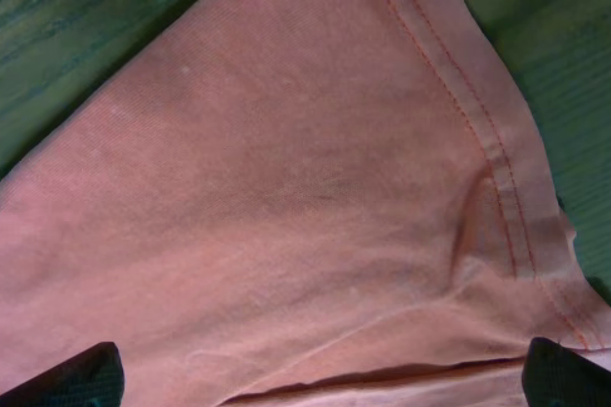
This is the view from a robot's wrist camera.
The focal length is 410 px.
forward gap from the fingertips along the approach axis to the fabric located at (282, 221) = 7.7 centimetres
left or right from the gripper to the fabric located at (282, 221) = left
